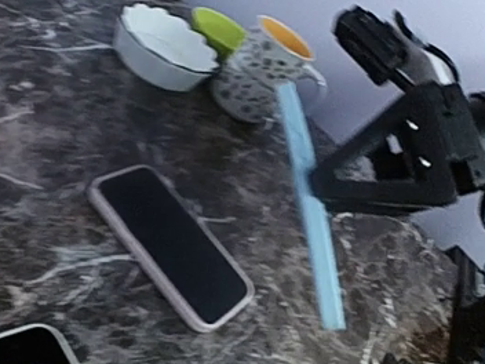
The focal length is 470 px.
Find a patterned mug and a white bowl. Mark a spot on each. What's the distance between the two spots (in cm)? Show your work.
Patterned mug: at (272, 57), depth ~ 55.7 cm
White bowl: at (153, 68), depth ~ 53.7 cm
Gap in the image plane ~ 14.0 cm
Depth gap = 55.7 - 53.7 = 2.0 cm
Straight-line distance = sqrt(gap in the image plane**2 + depth gap**2) = sqrt(14.0**2 + 2.0**2) = 14.1 cm
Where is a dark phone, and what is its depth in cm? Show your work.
Pixel: (178, 251)
Edges: (116, 173), (229, 317)
Size in the image = sqrt((229 - 116)**2 + (317 - 173)**2) = 183 px
True size ~ 15.2 cm
Depth = focal length * true size / size in the image = 470 * 15.2 / 183 = 39.0 cm
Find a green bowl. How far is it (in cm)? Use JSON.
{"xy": [223, 33], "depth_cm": 67.1}
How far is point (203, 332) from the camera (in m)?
0.34
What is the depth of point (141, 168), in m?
0.42
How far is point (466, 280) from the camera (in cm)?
67.3
